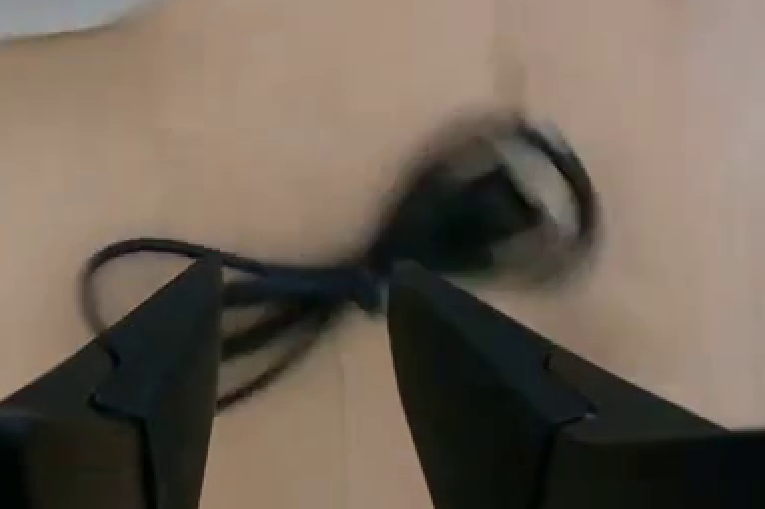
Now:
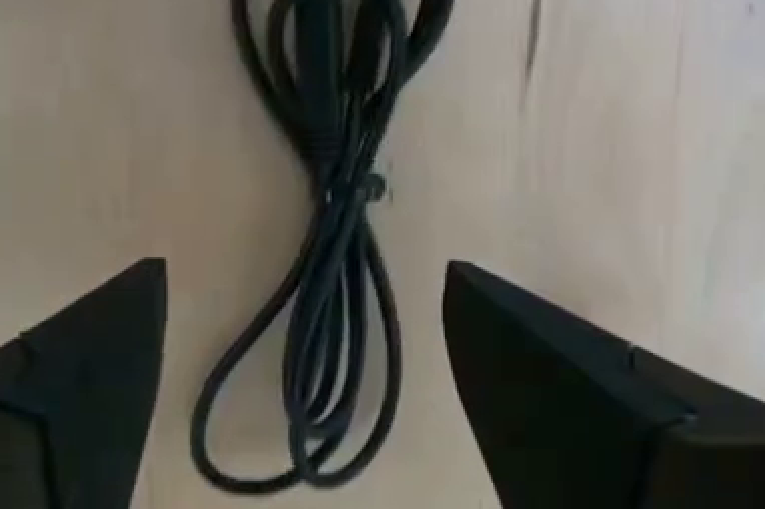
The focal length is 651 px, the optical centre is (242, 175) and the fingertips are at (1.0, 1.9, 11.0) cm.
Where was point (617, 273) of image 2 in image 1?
[659, 335]
